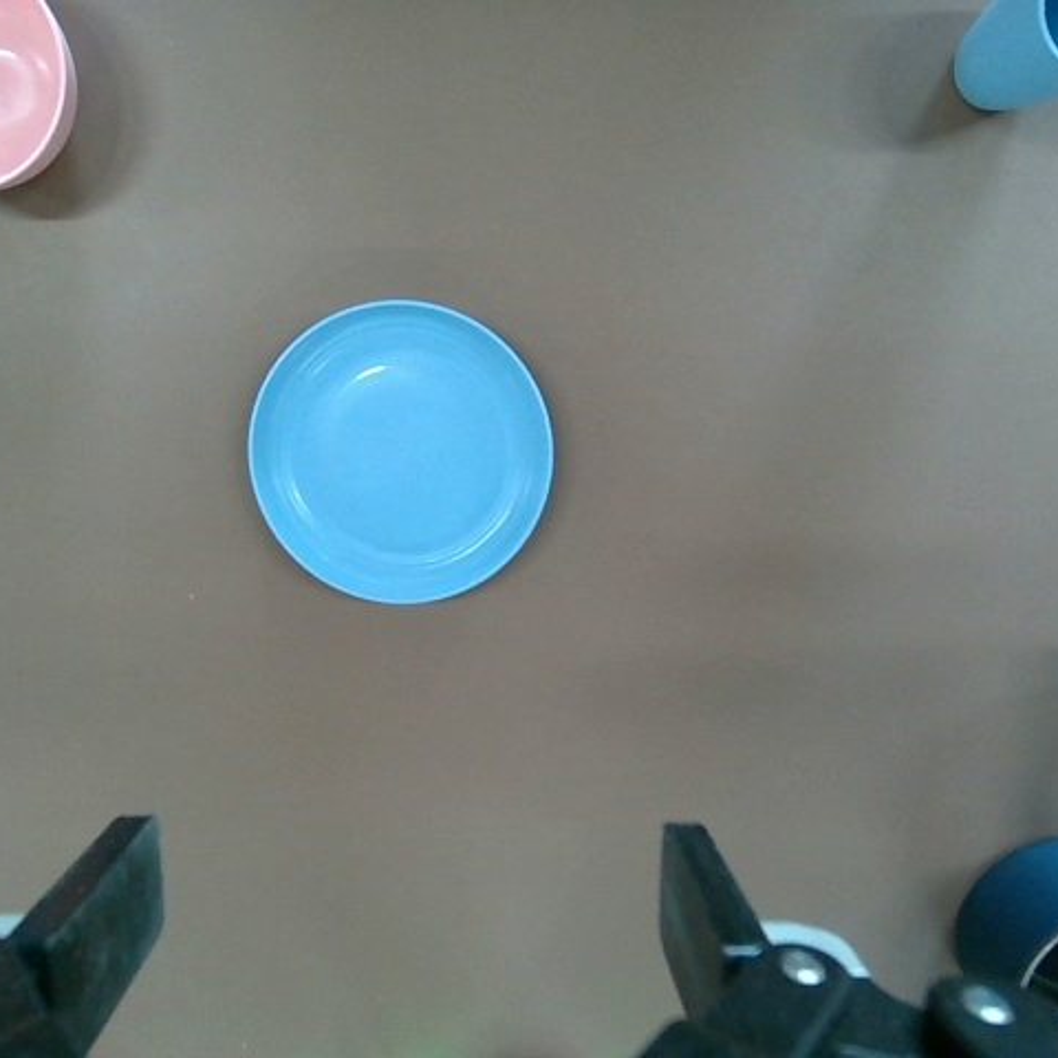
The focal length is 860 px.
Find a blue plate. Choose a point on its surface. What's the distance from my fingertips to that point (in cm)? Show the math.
Where the fingertips would meet: at (418, 843), depth ~ 16.4 cm
Blue plate: at (397, 430), depth ~ 57.0 cm
Ahead = object depth - fingertip depth = 57.0 - 16.4 = 40.6 cm
Right of the fingertips ~ -4.1 cm
Down from the fingertips ~ -12.8 cm
Total distance = sqrt(ahead**2 + right**2 + down**2) = sqrt(40.6**2 + (-4.1)**2 + (-12.8)**2) = 42.8 cm
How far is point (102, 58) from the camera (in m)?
0.531
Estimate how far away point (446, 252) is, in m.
0.552
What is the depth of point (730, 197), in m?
0.542
